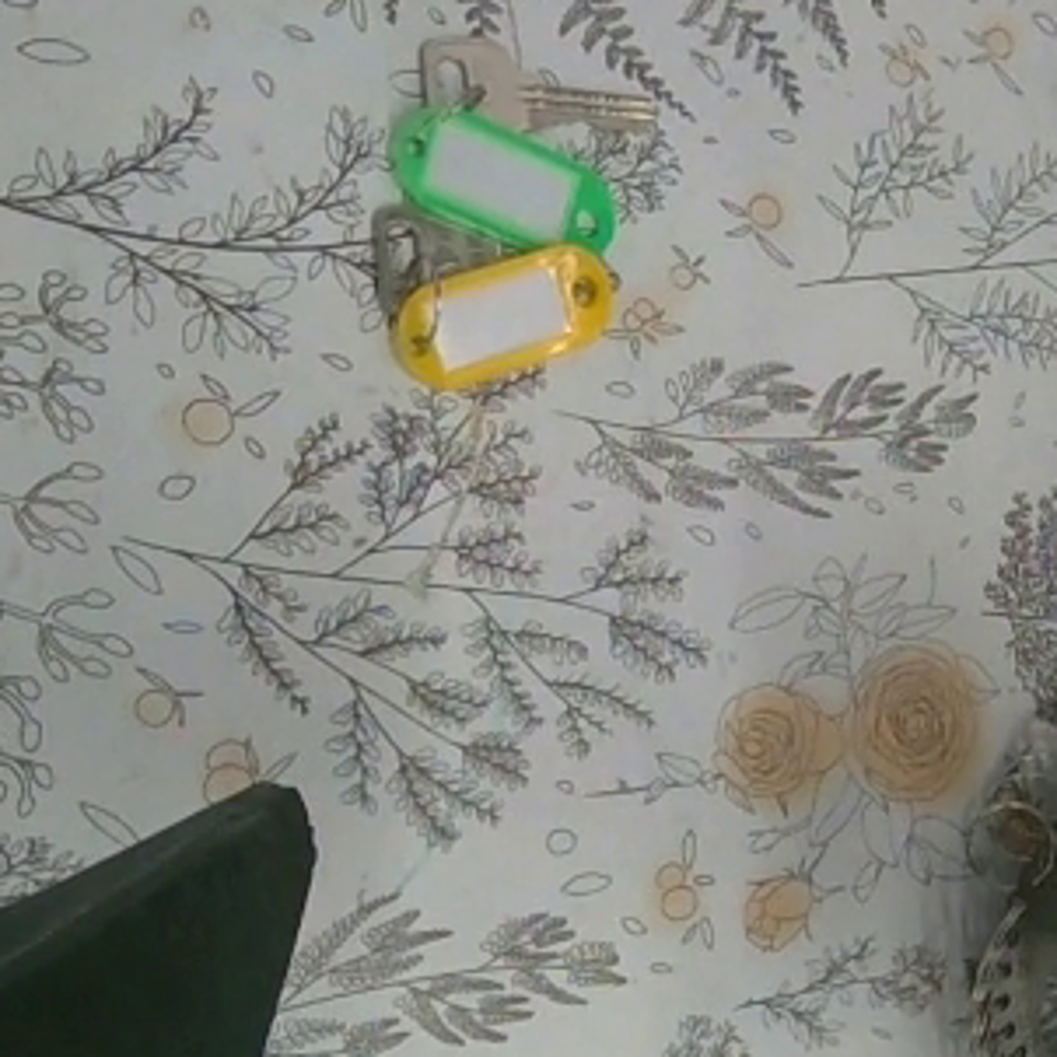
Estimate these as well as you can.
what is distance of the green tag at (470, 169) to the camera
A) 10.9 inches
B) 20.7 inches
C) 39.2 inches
A)
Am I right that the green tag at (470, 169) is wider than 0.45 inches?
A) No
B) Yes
B)
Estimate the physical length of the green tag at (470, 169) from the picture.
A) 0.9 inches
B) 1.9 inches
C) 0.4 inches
B)
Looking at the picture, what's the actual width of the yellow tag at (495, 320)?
0.8 inches
